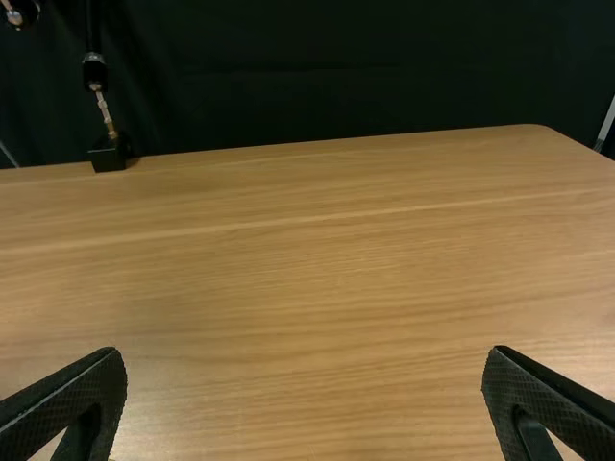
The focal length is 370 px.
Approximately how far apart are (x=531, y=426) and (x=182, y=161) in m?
0.567

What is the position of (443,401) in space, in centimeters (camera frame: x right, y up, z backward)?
(9.1, -10.9, -23.8)

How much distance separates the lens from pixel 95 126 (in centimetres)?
66.6

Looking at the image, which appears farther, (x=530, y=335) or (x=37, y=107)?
(x=37, y=107)

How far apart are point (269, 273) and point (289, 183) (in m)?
0.179

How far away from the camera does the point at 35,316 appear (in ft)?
1.045

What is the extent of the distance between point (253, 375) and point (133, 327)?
11.4 centimetres

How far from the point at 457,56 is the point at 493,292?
1.681ft

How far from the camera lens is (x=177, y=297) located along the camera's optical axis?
33.0 cm

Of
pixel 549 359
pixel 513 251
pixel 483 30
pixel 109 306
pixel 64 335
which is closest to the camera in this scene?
pixel 549 359

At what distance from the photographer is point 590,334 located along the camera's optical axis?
0.903ft

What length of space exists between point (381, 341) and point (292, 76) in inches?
20.67

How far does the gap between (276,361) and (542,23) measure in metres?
0.729

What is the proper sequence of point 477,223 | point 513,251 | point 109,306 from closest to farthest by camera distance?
1. point 109,306
2. point 513,251
3. point 477,223

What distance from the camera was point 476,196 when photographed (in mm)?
449

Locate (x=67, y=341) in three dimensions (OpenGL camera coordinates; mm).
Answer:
(-186, -87, -294)

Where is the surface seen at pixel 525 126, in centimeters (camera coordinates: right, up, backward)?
(38.3, 18.2, -63.2)

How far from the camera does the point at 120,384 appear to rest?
94mm

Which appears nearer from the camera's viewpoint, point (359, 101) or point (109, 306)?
point (109, 306)

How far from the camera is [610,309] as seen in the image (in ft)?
0.964

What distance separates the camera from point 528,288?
317mm

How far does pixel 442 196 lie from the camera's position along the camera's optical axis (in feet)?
1.483

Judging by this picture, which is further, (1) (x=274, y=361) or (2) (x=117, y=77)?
(2) (x=117, y=77)
